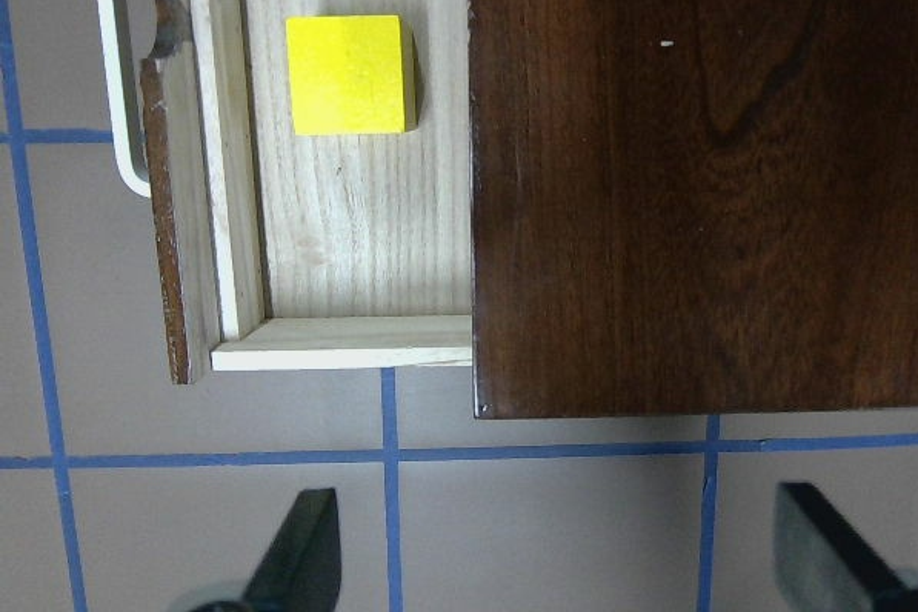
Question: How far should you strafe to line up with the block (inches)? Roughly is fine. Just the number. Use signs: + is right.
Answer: -3

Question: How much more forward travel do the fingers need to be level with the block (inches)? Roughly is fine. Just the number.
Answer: 6

